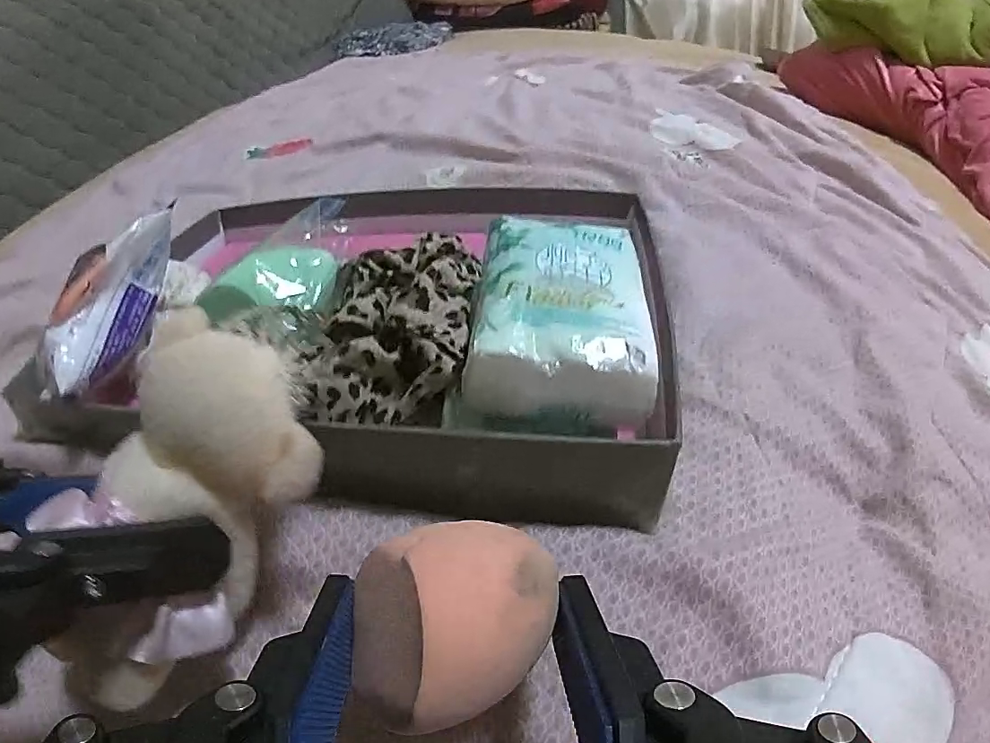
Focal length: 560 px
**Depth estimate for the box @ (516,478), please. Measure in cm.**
The camera is 16.3 cm from the box @ (516,478).

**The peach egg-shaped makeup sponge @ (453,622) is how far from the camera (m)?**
I'd estimate 0.092 m.

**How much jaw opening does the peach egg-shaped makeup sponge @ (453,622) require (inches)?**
About 1.6 in.

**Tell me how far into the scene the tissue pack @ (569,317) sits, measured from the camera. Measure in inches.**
Maybe 5.8 in.

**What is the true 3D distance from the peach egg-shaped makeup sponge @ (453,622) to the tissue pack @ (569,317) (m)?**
Looks like 0.092 m.

